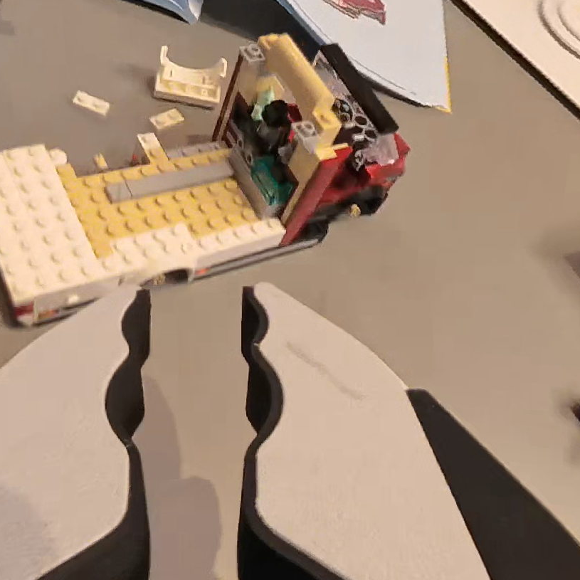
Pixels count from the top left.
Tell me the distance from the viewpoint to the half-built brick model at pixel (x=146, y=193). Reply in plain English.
Seen from the camera, the half-built brick model at pixel (x=146, y=193) lies at a depth of 8.8 in.
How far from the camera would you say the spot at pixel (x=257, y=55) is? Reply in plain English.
The image puts the spot at pixel (x=257, y=55) at a depth of 8.7 in.
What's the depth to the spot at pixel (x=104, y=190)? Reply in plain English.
The z-distance from the camera to the spot at pixel (x=104, y=190) is 8.7 in.
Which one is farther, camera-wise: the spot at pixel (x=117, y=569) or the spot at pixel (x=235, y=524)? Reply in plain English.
From the camera's viewpoint, the farther of the spot at pixel (x=117, y=569) and the spot at pixel (x=235, y=524) is the spot at pixel (x=235, y=524).
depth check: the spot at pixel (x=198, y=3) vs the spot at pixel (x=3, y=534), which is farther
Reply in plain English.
In terms of distance to the camera, between the spot at pixel (x=198, y=3) and the spot at pixel (x=3, y=534) the larger belongs to the spot at pixel (x=198, y=3).
